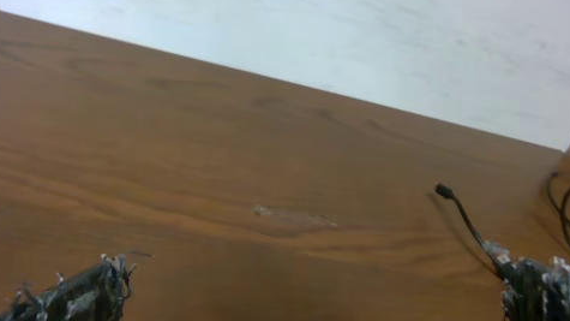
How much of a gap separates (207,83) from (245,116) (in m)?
0.090

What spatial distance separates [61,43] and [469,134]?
0.626 metres

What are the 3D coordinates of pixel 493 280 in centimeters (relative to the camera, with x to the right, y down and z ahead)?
(20.1, 11.5, 36.2)

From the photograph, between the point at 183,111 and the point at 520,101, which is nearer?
the point at 183,111

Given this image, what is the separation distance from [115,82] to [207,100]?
0.111 meters

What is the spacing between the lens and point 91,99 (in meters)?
0.447

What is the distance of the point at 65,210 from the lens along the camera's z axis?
0.312 m

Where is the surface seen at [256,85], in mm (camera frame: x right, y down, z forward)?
(-42, -110, 578)

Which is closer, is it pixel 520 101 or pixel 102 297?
pixel 102 297

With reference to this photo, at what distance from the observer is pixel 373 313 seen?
301mm

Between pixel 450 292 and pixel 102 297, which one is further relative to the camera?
pixel 450 292

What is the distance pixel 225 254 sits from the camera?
0.314 m

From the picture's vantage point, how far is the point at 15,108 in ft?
1.311

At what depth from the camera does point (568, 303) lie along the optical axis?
0.233 ft

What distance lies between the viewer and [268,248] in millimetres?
330

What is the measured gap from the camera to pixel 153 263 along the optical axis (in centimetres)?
29.1

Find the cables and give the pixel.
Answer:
(466, 218)

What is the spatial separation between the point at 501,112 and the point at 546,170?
118 millimetres
